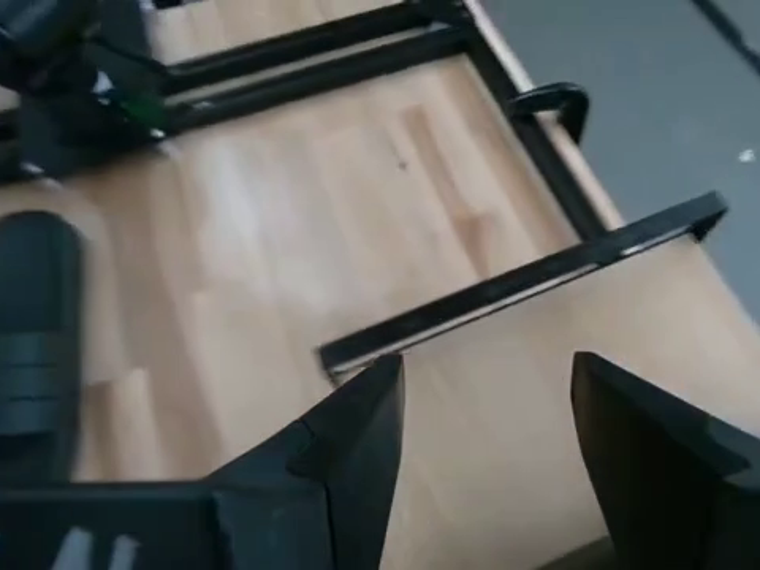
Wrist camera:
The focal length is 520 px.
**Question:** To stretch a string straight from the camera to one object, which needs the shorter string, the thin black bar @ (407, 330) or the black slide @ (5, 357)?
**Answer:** The thin black bar.

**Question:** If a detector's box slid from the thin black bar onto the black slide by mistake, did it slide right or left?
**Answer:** Left.

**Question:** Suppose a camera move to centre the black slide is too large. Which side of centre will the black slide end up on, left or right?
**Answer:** Right.

